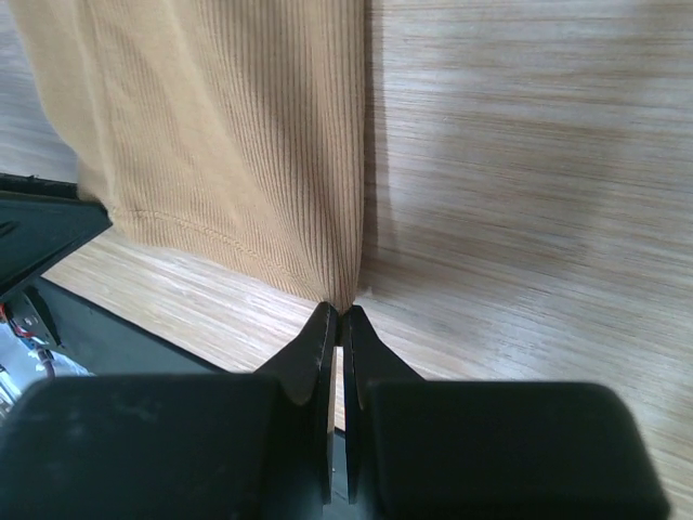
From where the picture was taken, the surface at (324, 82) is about 5 in away.
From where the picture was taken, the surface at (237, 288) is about 8 in away.
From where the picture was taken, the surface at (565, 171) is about 4 in away.
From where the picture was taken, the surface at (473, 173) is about 4 in away.
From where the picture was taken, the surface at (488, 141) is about 4 in away.
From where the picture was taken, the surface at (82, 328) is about 14 in away.
